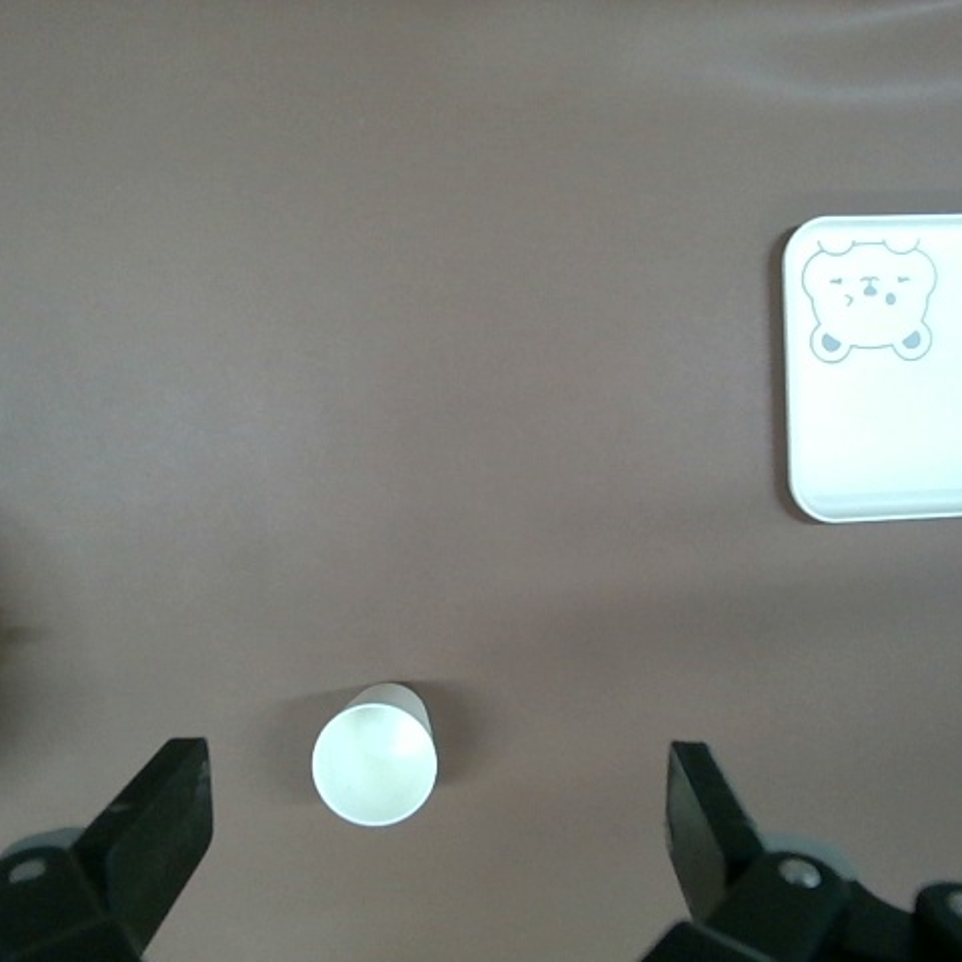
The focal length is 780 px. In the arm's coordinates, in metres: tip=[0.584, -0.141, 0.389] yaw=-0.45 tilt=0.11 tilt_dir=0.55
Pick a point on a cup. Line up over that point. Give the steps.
Cup: at (375, 752)
Going straight down, the gripper lands at: (443, 578)
Offset right in the picture ≈ -0.044 m
Offset up in the picture ≈ -0.096 m
Picture right, in the arm's axes = (cos(yaw), sin(yaw)) = (cos(-0.45), sin(-0.45)) = (0.900, -0.435)
Picture up, in the arm's axes = (-sin(yaw), cos(yaw)) = (0.435, 0.900)
Move = offset right × picture right + offset up × picture up = -0.044 × (0.900, -0.435) + (-0.096) × (0.435, 0.900) = (-0.081, -0.067) m
Goal = tip + move = (0.584, -0.141) + (-0.081, -0.067) = (0.503, -0.208) m
Distance to move = √((-0.081)² + (-0.067)²) = 0.105 m
Lined up already (within 0.02 m)? 0.105 ≥ 0.02, so no
